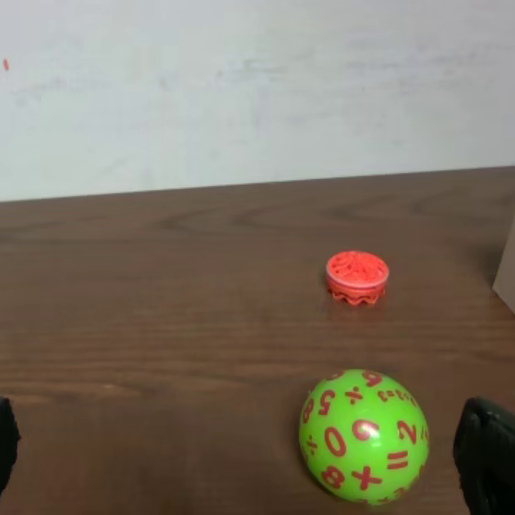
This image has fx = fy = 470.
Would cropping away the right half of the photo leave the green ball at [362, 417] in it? no
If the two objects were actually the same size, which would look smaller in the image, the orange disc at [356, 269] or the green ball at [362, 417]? the orange disc
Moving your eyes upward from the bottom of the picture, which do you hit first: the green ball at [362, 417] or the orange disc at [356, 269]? the green ball
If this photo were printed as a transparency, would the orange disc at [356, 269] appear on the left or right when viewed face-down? left
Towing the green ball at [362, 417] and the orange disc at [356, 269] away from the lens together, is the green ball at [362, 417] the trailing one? yes
